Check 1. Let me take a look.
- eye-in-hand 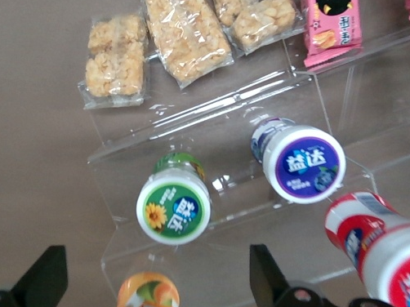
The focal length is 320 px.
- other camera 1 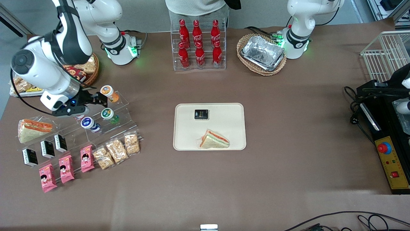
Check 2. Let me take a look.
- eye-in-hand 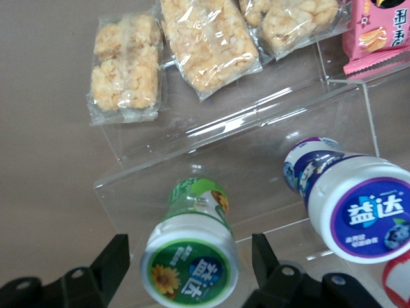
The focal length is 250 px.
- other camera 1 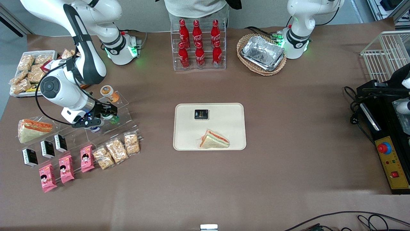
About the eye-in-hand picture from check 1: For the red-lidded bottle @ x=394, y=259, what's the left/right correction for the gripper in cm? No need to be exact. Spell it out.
right: twelve centimetres
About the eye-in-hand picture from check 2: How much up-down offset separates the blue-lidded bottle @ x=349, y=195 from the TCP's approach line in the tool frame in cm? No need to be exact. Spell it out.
up: four centimetres
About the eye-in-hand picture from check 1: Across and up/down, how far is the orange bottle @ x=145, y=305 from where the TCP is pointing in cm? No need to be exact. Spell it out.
left: two centimetres; down: seven centimetres
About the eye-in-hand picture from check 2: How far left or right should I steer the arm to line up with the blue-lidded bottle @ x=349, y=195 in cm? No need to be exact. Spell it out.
right: eight centimetres
